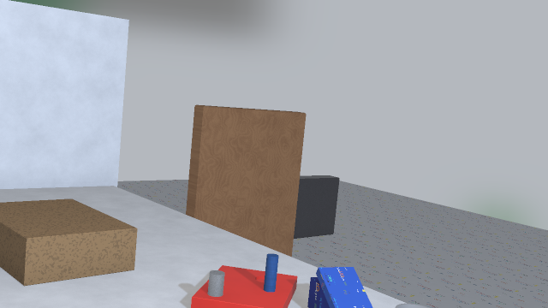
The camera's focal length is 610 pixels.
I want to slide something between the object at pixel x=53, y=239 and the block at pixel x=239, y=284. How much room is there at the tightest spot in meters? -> 0.146 m
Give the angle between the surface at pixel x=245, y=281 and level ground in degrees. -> 0°
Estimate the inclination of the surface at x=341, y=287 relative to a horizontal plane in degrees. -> 28°
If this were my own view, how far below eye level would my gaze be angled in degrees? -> 6°
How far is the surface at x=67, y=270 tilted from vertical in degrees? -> 0°
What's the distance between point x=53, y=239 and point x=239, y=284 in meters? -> 0.296 m
